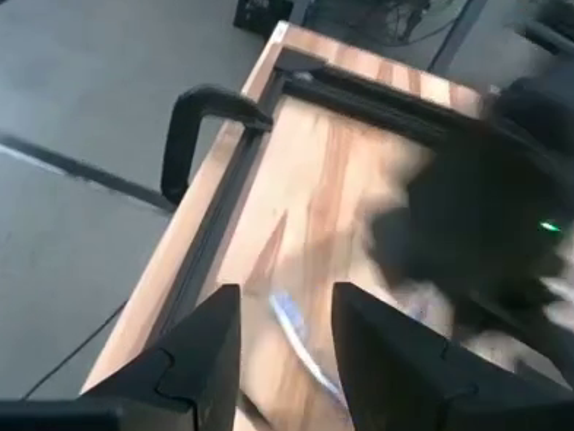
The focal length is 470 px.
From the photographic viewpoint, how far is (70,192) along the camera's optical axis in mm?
1474

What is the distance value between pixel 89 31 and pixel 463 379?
241.9 centimetres

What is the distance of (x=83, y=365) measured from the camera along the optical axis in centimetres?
112.4

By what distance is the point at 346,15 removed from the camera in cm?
242.1

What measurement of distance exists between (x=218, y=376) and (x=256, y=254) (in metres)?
0.334

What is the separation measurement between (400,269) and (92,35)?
7.342 feet

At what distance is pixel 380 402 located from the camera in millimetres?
79

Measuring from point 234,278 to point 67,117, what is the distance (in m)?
1.586

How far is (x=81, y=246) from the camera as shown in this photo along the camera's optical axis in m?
1.352

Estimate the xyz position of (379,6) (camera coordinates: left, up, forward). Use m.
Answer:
(-0.493, 1.132, 2.609)

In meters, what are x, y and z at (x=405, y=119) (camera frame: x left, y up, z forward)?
(-0.144, 0.119, 0.598)

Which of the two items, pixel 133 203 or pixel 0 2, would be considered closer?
pixel 133 203

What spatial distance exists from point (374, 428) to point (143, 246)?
4.614ft

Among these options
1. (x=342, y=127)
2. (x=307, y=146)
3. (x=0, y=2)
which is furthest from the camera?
(x=0, y=2)

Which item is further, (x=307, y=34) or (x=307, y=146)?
(x=307, y=34)

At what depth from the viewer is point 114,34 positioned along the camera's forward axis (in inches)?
84.62

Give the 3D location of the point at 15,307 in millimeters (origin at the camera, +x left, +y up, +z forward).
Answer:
(708, -240, 1172)

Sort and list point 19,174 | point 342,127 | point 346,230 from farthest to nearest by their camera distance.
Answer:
point 19,174 → point 342,127 → point 346,230

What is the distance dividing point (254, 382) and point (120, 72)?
191.9 cm

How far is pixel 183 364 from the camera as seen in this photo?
6.6 cm

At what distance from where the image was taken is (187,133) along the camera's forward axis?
19.41 inches

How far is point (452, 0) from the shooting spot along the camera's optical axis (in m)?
2.838

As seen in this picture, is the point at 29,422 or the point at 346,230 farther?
the point at 346,230
